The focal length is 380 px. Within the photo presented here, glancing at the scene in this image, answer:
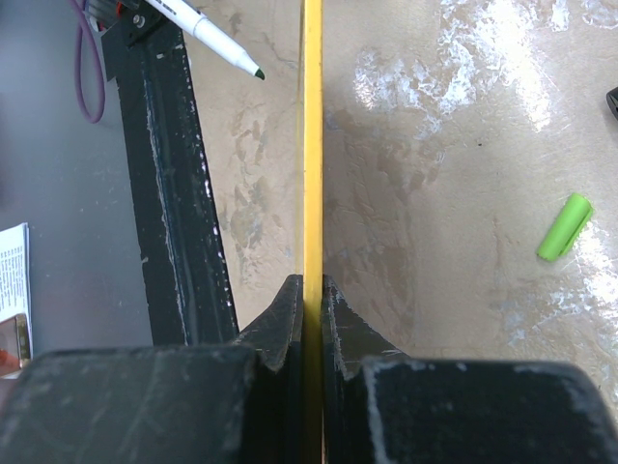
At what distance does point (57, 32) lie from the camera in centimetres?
53.7

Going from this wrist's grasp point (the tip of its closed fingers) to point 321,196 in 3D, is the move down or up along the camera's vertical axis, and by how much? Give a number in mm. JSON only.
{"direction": "up", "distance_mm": 30}

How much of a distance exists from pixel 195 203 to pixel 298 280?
285 millimetres

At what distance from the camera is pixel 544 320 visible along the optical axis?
0.233 meters

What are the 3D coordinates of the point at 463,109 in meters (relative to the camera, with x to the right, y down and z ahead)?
(0.102, -0.089, 0.263)

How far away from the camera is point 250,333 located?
87mm

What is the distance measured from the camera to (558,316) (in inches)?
9.04

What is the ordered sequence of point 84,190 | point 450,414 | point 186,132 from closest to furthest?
1. point 450,414
2. point 186,132
3. point 84,190

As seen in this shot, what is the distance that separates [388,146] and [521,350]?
6.59 inches

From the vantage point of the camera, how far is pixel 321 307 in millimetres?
109

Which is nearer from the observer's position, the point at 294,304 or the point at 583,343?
the point at 294,304

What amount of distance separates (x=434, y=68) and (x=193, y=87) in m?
0.252

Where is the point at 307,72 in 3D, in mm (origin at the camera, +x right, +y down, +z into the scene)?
(-3, -50, 115)

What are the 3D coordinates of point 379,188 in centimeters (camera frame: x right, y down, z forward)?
(4.8, -3.7, 29.1)

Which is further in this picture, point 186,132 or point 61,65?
point 61,65

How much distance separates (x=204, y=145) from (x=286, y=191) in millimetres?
116

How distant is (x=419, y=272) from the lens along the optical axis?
0.896ft

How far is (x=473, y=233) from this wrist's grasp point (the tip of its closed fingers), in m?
0.153

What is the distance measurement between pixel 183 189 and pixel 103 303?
0.591 ft

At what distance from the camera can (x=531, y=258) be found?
238 millimetres

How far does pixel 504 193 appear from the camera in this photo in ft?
0.812

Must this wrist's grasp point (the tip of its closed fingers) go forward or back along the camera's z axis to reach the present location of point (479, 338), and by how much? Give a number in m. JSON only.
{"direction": "forward", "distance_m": 0.101}

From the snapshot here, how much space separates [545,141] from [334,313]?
8.33 inches

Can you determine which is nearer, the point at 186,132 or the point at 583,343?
the point at 583,343

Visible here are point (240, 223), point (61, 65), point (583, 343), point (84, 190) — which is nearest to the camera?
point (583, 343)

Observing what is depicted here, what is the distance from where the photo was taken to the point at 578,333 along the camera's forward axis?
0.735 ft

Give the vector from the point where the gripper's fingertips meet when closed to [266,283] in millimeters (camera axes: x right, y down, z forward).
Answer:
(-44, 23, 191)
